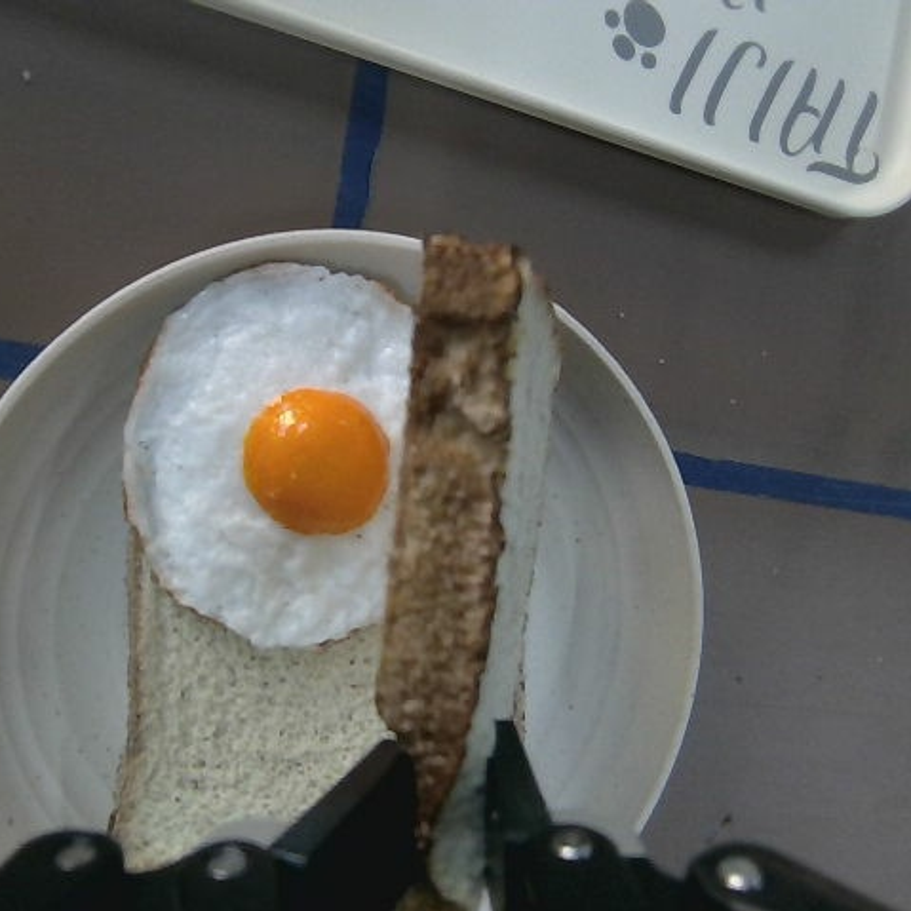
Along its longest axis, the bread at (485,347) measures 3.7 inches.
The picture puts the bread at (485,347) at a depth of 5.0 inches.
